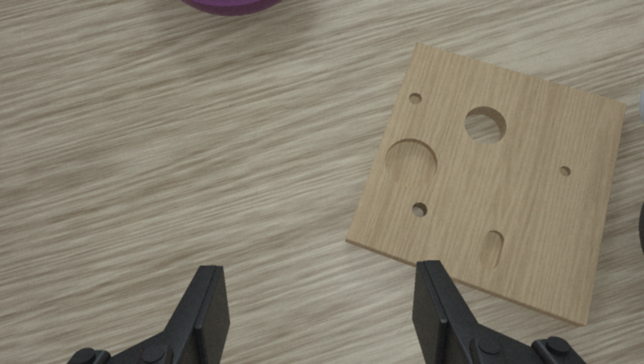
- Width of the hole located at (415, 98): 0.8 centimetres
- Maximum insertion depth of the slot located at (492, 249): 0.4 centimetres
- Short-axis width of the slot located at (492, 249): 1.0 centimetres
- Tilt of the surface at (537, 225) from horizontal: 0 deg
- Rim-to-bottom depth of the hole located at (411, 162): 0.5 centimetres
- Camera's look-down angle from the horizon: 72 deg
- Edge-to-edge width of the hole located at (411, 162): 3.0 centimetres
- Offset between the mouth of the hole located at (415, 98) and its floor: 0.4 centimetres
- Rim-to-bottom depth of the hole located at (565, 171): 0.3 centimetres
